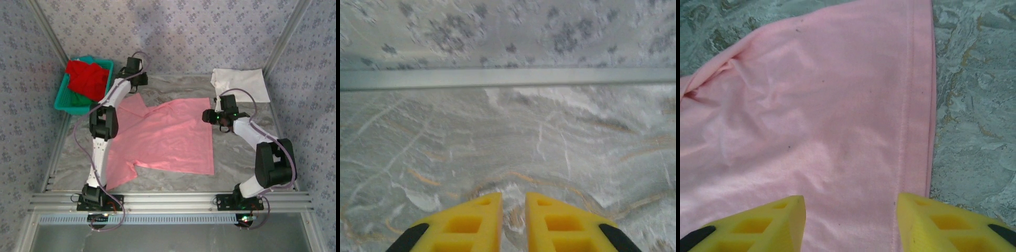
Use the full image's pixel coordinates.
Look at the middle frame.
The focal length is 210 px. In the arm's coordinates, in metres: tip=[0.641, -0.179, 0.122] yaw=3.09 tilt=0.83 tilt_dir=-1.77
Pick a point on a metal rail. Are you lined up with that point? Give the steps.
Metal rail: at (508, 78)
Going straight down, the gripper lands at: (497, 204)
Gap right in the picture: about 0.008 m
Gap up in the picture: about 0.126 m
Picture right, in the arm's axes = (cos(yaw), sin(yaw)) = (cos(3.09), sin(3.09)) = (-0.999, 0.052)
Picture up, in the arm's axes = (-sin(yaw), cos(yaw)) = (-0.052, -0.999)
Move = gap right * picture right + gap up * picture up = 0.008 * (-0.999, 0.052) + 0.126 * (-0.052, -0.999) = (-0.015, -0.125) m
Goal = tip + move = (0.641, -0.179) + (-0.015, -0.125) = (0.626, -0.304) m
Distance to move = sqrt((-0.015)^2 + (-0.125)^2) = 0.126 m
Lined up (within 0.02 m)? 0.126 >= 0.02, so no
